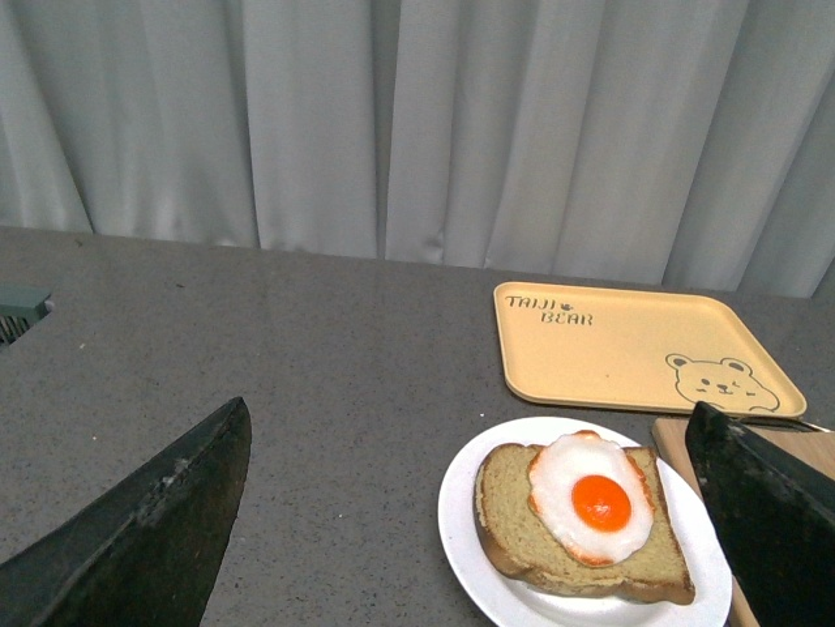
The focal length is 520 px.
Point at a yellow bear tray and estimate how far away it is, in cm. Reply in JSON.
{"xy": [587, 346], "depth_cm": 60.7}
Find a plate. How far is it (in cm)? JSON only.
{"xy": [512, 604], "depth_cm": 32.3}
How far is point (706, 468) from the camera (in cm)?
9.3
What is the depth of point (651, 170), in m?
0.657
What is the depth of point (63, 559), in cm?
6.0
